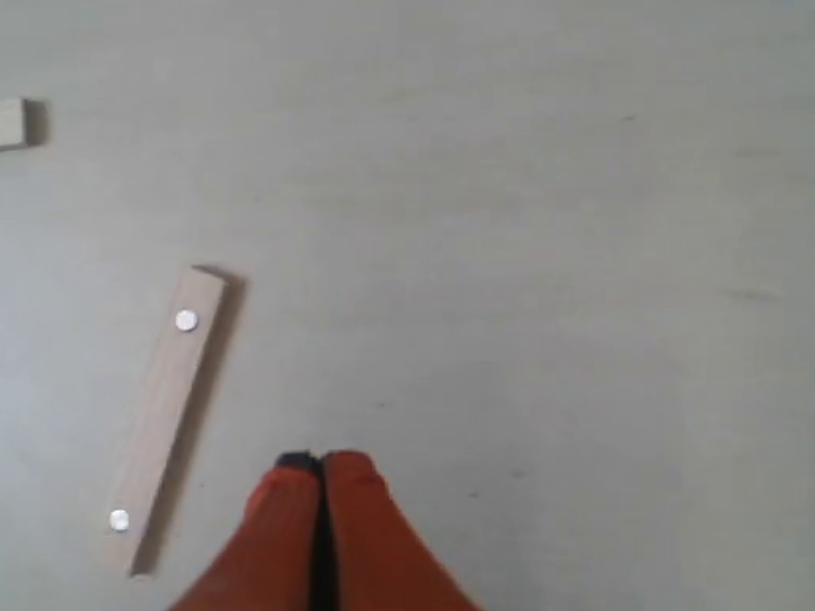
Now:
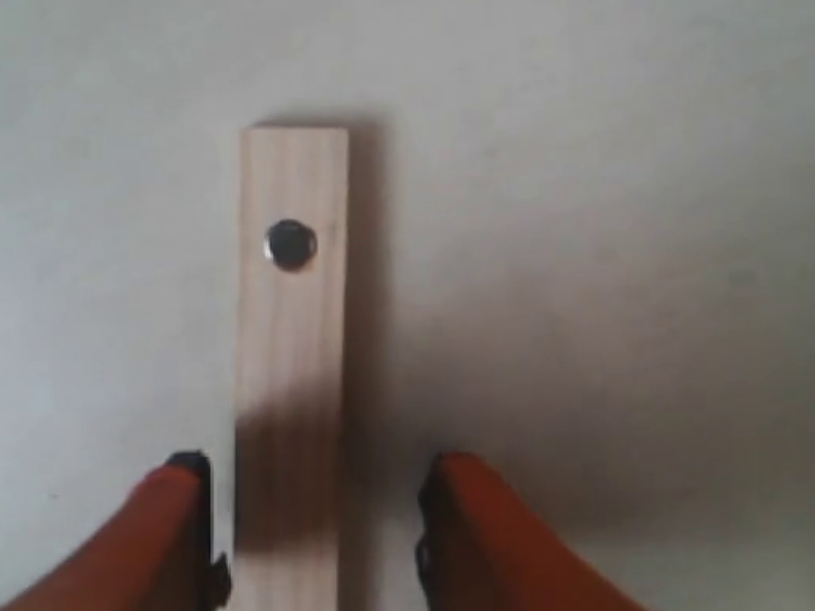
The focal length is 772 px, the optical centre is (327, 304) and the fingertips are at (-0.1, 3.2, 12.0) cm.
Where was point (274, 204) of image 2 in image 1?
[186, 303]
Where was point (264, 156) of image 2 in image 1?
[189, 281]
